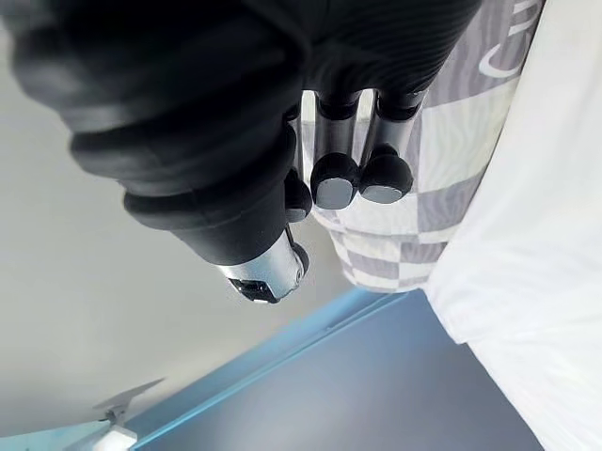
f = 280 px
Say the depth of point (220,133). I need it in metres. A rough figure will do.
Roughly 0.05 m
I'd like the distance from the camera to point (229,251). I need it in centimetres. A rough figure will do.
Roughly 8 cm
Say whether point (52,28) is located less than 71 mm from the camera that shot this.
Yep
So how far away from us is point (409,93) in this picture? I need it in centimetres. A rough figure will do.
Roughly 10 cm
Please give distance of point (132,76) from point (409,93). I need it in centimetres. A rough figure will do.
Roughly 9 cm
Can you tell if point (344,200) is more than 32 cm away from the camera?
Nope
